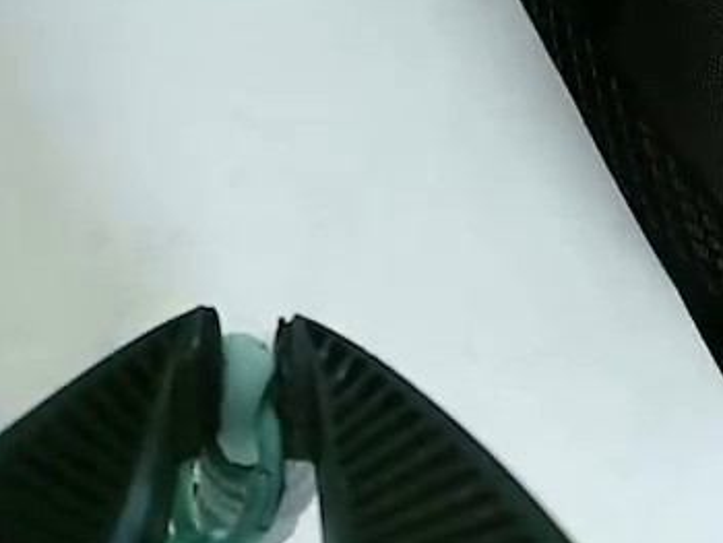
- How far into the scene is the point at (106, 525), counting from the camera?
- 94 millimetres
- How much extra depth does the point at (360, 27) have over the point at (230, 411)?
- 302 millimetres
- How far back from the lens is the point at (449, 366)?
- 429 millimetres
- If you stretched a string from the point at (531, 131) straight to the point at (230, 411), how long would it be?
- 377 millimetres
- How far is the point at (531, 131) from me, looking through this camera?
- 491 millimetres
